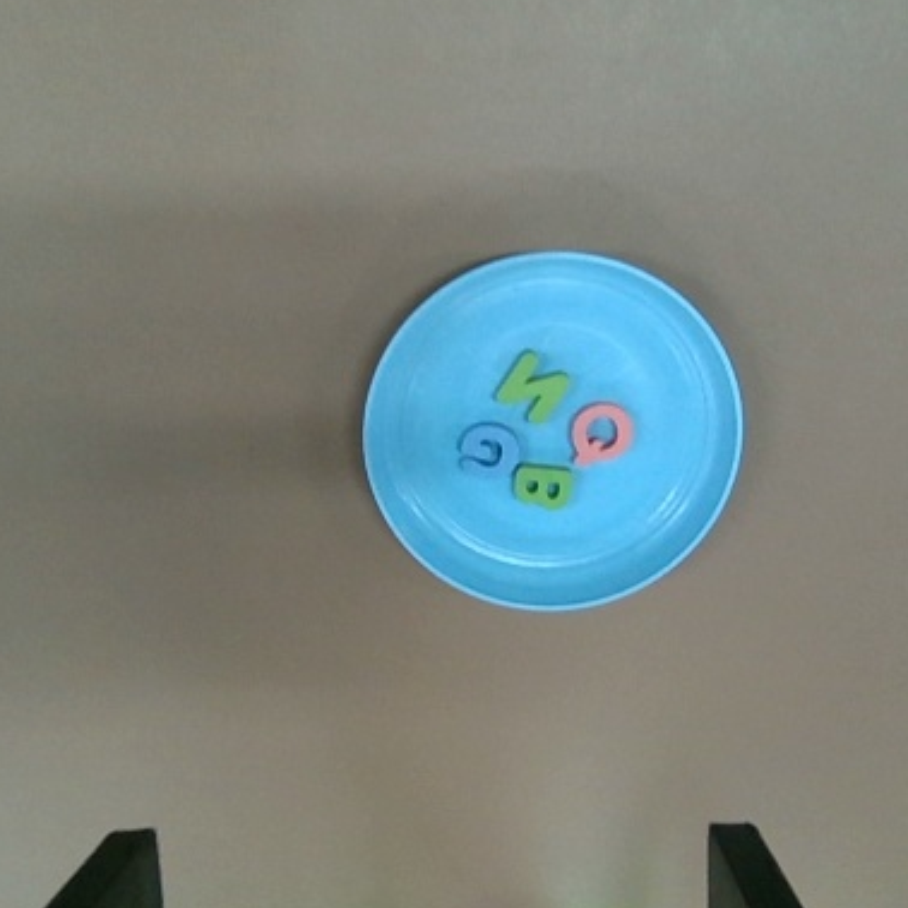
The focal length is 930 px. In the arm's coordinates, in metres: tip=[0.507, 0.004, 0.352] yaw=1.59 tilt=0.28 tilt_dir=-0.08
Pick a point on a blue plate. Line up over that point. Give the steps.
Blue plate: at (556, 416)
Spot straight below the gripper: (484, 358)
Error right in the picture: about 0.038 m
Error up in the picture: about -0.033 m
Picture right, in the arm's axes = (cos(yaw), sin(yaw)) = (cos(1.59), sin(1.59)) = (-0.019, 1.000)
Picture up, in the arm's axes = (-sin(yaw), cos(yaw)) = (-1.000, -0.019)
Move = error right * picture right + error up * picture up = 0.038 * (-0.019, 1.000) + (-0.033) * (-1.000, -0.019) = (0.032, 0.039) m
Goal = tip + move = (0.507, 0.004) + (0.032, 0.039) = (0.539, 0.043) m
Length of the move = sqrt(0.032^2 + 0.039^2) = 0.050 m
Lined up before moving (within 0.02 m)? 0.050 >= 0.02, so no
